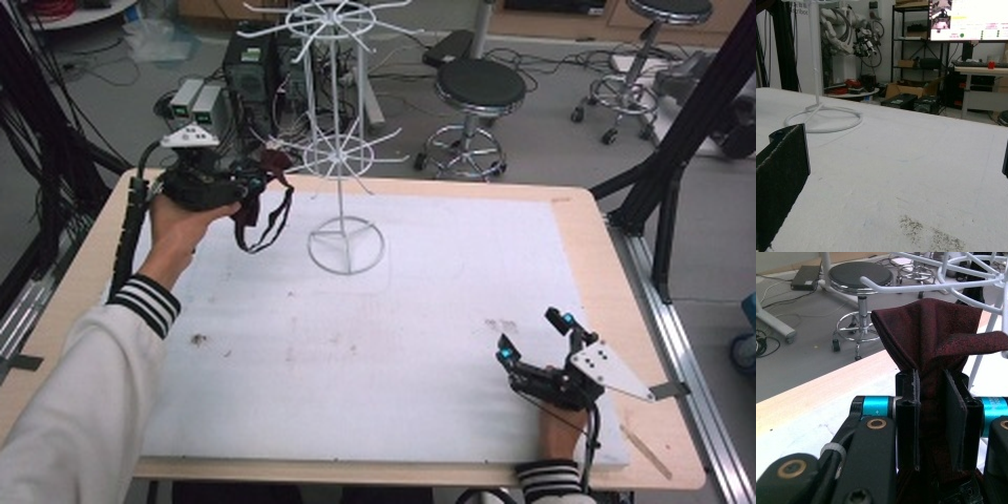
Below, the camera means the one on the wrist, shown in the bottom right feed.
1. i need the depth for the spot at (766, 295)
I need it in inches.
74.9 inches
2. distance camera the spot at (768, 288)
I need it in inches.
78.2 inches
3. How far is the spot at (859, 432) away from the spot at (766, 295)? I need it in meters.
2.144 meters
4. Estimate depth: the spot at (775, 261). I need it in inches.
60.3 inches
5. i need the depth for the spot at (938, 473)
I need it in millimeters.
84 millimeters
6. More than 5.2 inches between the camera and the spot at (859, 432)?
No
